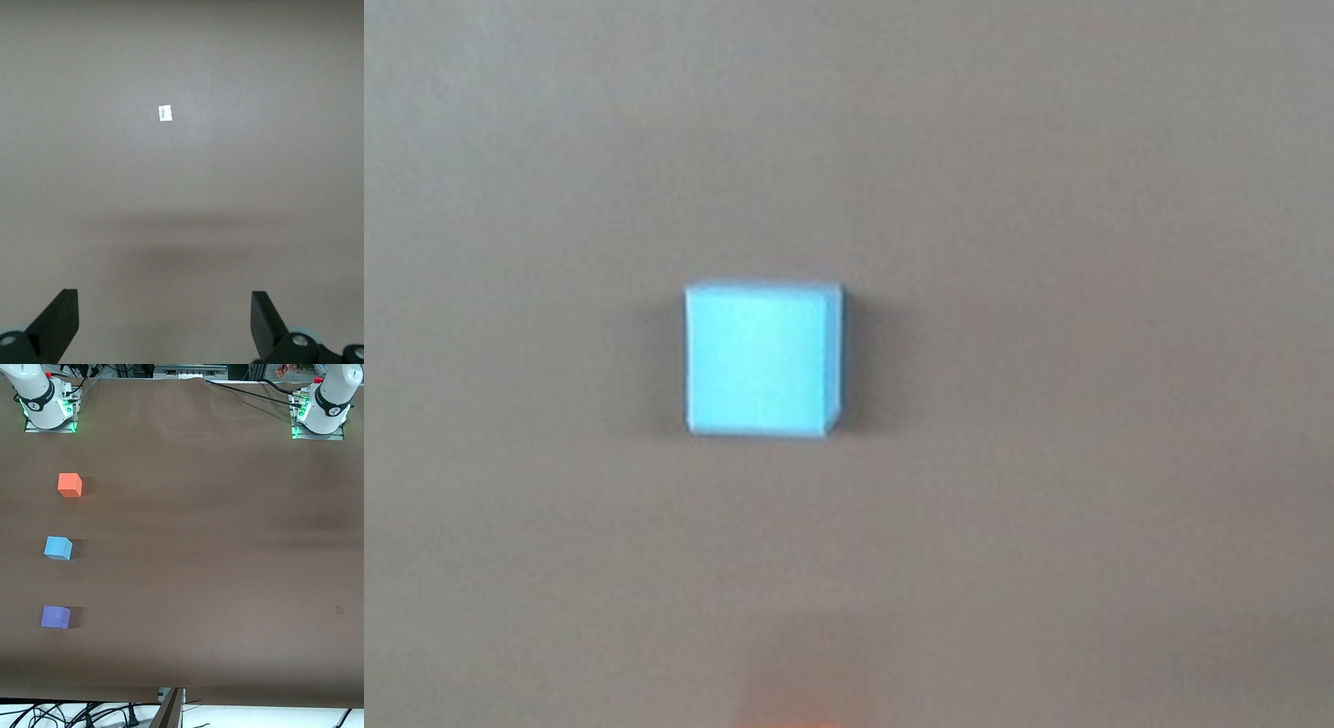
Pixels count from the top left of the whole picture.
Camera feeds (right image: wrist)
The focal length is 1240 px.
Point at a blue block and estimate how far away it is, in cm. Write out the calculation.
Location: (767, 358)
Opposite edges: (764, 285), (764, 436)
Size in pixels = 436 - 285 = 151 px
Actual size ~ 6.4 cm
Depth = focal length * actual size / size in pixels = 1240 * 6.4 / 151 = 52.6 cm
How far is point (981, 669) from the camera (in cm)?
63.3
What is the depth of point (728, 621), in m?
0.626
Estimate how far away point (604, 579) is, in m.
0.620
